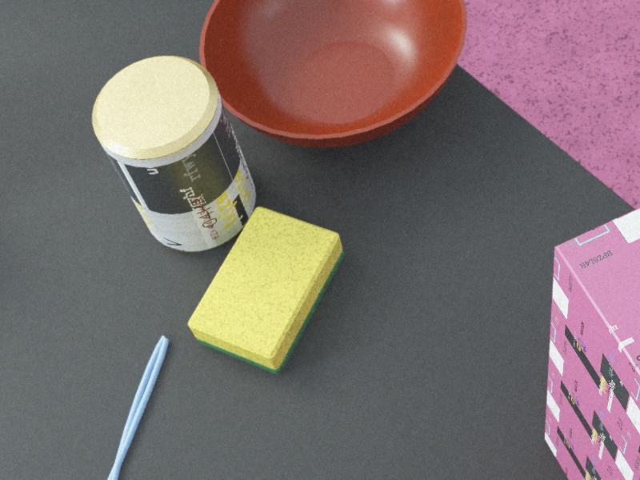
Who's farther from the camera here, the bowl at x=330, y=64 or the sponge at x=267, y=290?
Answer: The bowl.
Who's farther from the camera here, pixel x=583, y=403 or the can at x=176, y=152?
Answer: The can at x=176, y=152.
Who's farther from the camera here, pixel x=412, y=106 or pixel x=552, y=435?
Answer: Pixel x=412, y=106.
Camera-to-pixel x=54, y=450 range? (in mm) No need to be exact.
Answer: 622 mm.
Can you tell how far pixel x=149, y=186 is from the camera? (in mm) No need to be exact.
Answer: 611 mm.
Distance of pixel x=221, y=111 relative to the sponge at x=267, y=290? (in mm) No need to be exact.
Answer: 108 mm.
